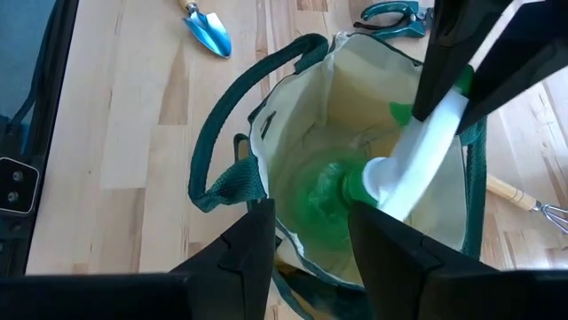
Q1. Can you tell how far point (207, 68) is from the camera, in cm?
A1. Roughly 34.8 cm

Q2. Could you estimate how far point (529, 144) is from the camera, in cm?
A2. Roughly 38.5 cm

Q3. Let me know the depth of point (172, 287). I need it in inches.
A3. Roughly 1.4 in

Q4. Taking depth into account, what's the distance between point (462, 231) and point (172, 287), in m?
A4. Roughly 0.199 m

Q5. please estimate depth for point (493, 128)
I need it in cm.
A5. Roughly 38.4 cm

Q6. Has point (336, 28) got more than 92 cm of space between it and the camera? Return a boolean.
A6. False

